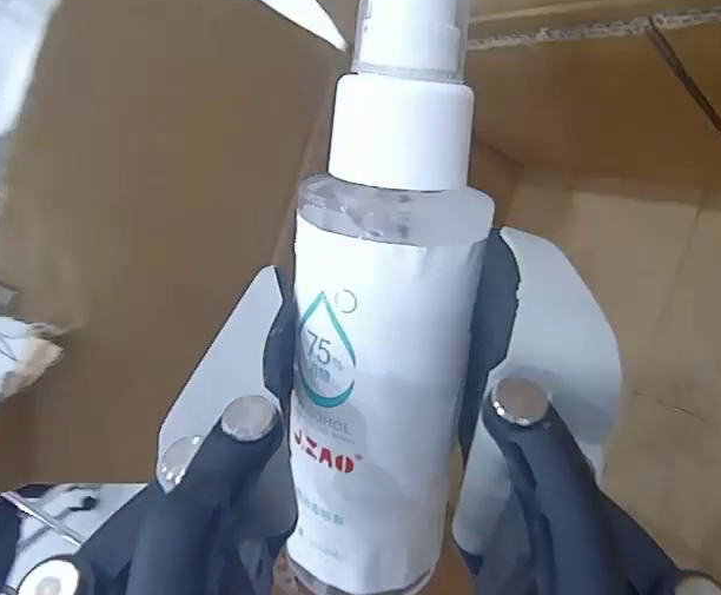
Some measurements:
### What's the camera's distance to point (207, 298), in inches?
I'd say 10.3in.

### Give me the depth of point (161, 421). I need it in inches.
Around 10.5in.

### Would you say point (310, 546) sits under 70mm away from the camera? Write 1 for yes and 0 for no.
0

